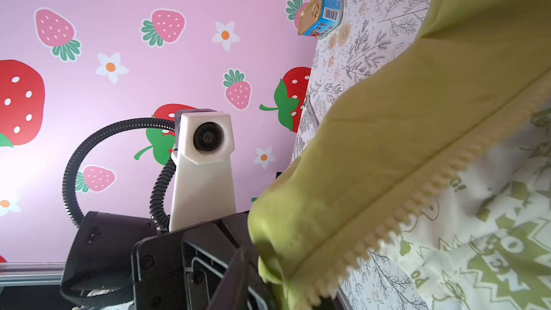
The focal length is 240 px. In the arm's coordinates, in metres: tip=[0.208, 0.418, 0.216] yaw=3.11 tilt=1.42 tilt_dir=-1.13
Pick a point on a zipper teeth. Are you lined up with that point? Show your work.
Zipper teeth: pixel (324, 287)
Where the gripper would land if it went straight down: (532, 273)
Offset right in the image ≈ 0.030 m, after correcting for the viewing angle (in raw pixels, the point is left of the landing spot)
Offset up in the image ≈ -0.010 m
Image right, in the arm's axes = (cos(yaw), sin(yaw)) = (cos(3.11), sin(3.11)) = (-1.000, 0.032)
Image up, in the arm's axes = (-sin(yaw), cos(yaw)) = (-0.032, -1.000)
Move = offset right × image right + offset up × image up = 0.030 × (-1.000, 0.032) + (-0.010) × (-0.032, -1.000) = (-0.030, 0.011) m
Target = tip + move = (0.208, 0.418) + (-0.030, 0.011) = (0.178, 0.429) m
Length of the move = √((-0.030)² + 0.011²) = 0.032 m
Lined up (within 0.02 m)? 0.032 ≥ 0.02, so no
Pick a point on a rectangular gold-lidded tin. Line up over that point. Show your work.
Rectangular gold-lidded tin: pixel (321, 14)
Where the gripper would land if it went straight down: (532, 273)
Offset right in the image ≈ -0.111 m
Offset up in the image ≈ 0.410 m
Image right, in the arm's axes = (cos(yaw), sin(yaw)) = (cos(3.11), sin(3.11)) = (-1.000, 0.032)
Image up, in the arm's axes = (-sin(yaw), cos(yaw)) = (-0.032, -1.000)
Move = offset right × image right + offset up × image up = -0.111 × (-1.000, 0.032) + 0.410 × (-0.032, -1.000) = (0.098, -0.414) m
Target = tip + move = (0.208, 0.418) + (0.098, -0.414) = (0.306, 0.004) m
Length of the move = √(0.098² + (-0.414)²) = 0.425 m
Lined up before the move (within 0.02 m)? 0.425 ≥ 0.02, so no
